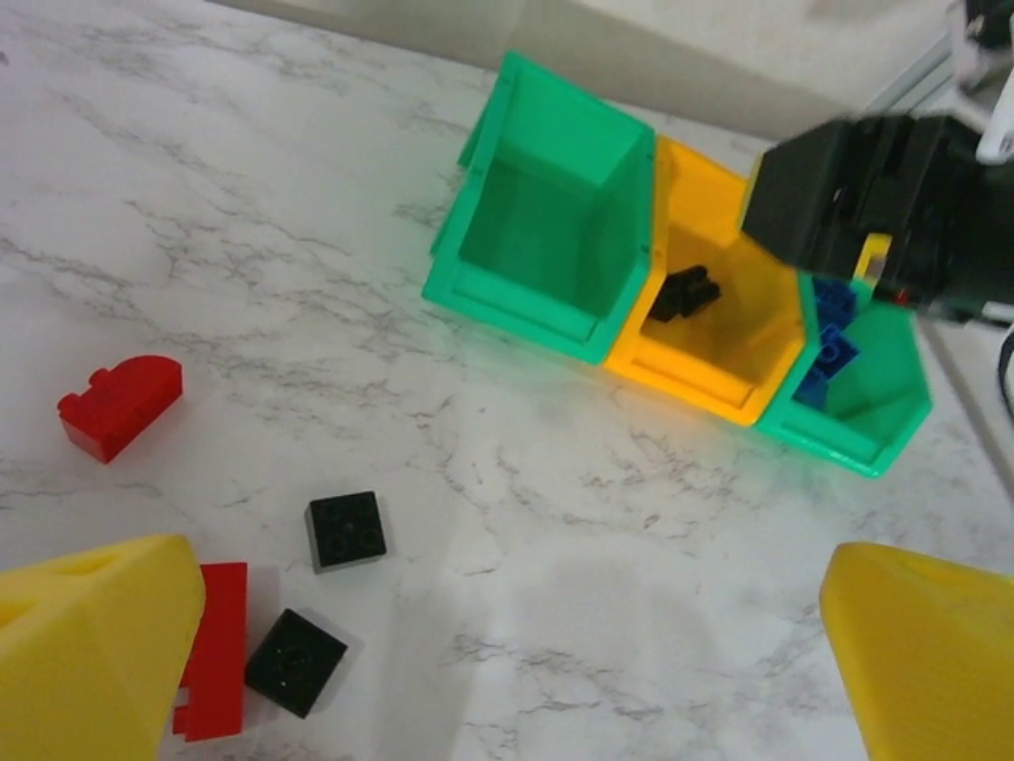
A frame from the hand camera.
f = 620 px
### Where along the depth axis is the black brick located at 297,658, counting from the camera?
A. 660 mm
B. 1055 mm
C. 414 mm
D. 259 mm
D. 259 mm

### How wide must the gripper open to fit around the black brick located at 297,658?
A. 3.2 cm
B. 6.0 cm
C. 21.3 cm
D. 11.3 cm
A. 3.2 cm

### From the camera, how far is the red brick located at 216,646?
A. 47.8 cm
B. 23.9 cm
B. 23.9 cm

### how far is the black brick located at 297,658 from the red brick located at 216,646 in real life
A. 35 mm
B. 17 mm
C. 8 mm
A. 35 mm

